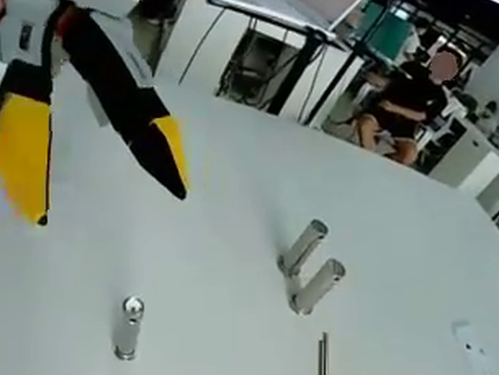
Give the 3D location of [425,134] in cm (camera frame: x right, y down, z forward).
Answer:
(121.5, -40.6, 220.5)

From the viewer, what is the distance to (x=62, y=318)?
214 millimetres

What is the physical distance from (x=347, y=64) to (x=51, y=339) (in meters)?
1.95

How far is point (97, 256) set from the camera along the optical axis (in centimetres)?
26.8

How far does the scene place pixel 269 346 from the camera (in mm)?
269

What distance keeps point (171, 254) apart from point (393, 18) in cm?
186.8

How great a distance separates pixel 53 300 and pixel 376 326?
319mm

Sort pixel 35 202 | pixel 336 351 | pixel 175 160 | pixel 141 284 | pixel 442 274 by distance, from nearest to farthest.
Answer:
pixel 35 202
pixel 175 160
pixel 141 284
pixel 336 351
pixel 442 274

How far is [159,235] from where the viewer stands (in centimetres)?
31.5

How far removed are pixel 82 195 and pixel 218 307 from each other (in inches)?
6.61

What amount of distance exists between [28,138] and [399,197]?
643mm

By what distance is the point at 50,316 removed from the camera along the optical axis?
210 millimetres

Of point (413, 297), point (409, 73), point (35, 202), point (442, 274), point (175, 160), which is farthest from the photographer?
point (409, 73)

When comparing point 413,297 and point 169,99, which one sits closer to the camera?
point 413,297

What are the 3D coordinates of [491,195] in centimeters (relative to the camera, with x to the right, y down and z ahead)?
(261.4, -0.3, 314.1)

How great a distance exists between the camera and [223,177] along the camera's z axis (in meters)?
0.43

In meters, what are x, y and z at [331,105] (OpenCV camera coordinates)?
(0.522, -0.552, 2.218)

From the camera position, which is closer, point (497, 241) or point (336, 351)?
point (336, 351)

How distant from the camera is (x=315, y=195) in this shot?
0.49m

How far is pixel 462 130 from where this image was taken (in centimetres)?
314.5

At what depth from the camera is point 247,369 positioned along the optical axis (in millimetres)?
244

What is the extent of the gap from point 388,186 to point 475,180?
3028 millimetres

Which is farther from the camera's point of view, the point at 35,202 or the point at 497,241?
the point at 497,241
